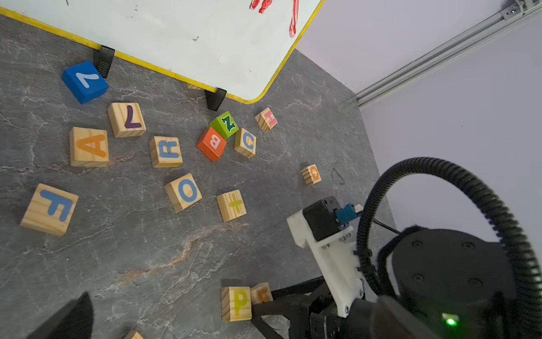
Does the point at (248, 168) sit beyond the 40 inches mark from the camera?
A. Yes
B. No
B. No
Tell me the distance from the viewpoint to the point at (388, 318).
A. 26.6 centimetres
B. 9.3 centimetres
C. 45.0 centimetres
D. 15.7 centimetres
B. 9.3 centimetres
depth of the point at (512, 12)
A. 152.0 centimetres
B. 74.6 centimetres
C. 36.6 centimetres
B. 74.6 centimetres
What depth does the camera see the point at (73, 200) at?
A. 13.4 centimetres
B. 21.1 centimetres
B. 21.1 centimetres
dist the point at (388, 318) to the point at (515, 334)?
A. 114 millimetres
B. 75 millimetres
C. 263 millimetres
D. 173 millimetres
A. 114 millimetres
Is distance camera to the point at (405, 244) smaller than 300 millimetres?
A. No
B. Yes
B. Yes
